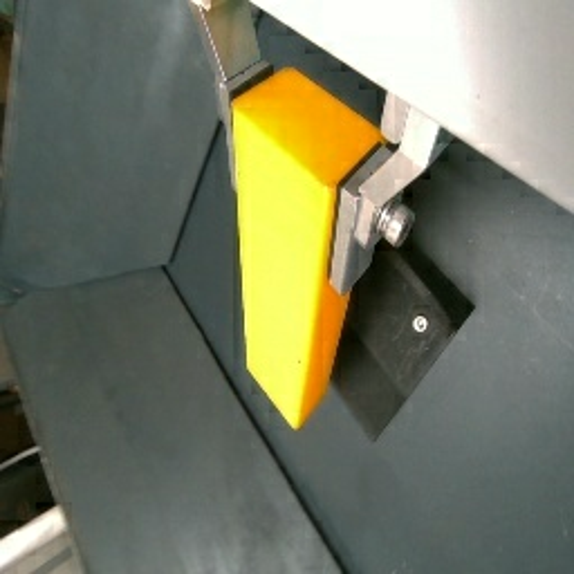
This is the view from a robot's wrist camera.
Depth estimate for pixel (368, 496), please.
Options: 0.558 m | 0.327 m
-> 0.327 m
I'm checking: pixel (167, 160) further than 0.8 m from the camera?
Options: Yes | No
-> No
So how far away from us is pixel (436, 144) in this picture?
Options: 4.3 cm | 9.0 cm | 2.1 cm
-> 9.0 cm
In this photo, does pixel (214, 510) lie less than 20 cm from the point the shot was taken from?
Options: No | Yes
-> No
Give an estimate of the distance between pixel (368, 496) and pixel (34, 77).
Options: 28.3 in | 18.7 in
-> 18.7 in
